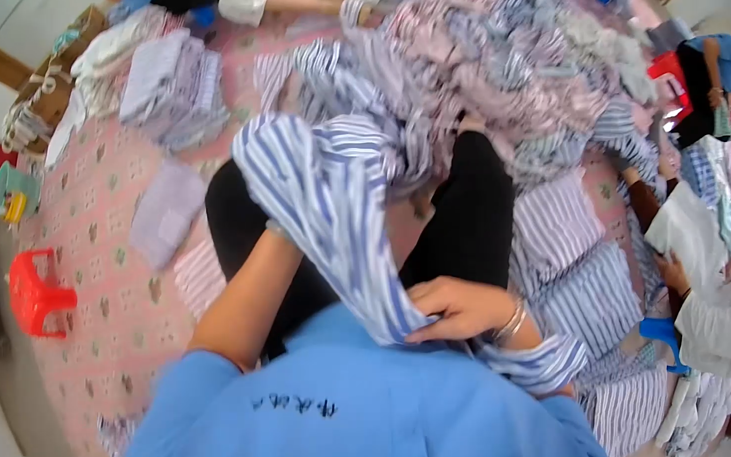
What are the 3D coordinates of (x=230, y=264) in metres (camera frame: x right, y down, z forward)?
(-0.210, 0.055, 0.443)

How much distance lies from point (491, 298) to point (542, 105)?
64.5 cm

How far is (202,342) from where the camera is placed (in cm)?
31.6

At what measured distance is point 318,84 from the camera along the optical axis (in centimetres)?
70.8

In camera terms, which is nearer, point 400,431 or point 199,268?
point 400,431

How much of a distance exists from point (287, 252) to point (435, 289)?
0.597ft

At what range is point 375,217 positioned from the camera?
326 mm

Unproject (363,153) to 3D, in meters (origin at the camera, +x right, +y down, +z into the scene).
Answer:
(-0.002, -0.092, 0.368)

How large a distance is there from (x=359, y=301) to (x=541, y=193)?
0.70 m

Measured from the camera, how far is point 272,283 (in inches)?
13.78

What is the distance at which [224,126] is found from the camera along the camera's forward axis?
0.86 metres

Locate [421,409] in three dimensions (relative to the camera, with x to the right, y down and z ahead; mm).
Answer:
(45, 140, 206)

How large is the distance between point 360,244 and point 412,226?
559 mm

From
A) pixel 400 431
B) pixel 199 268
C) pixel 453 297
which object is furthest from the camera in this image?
pixel 199 268

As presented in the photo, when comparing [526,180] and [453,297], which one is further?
[526,180]

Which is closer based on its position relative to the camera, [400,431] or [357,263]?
[400,431]

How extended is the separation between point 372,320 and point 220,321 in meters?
0.18

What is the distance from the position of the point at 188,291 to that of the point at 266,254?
59.4 cm

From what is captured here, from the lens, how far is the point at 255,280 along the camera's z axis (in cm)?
34.1

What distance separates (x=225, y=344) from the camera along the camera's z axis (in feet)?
1.03

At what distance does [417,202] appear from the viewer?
83.5cm

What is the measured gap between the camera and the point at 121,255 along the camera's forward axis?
2.611 ft

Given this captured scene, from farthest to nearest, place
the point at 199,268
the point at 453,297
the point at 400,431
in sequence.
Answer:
the point at 199,268 > the point at 453,297 > the point at 400,431
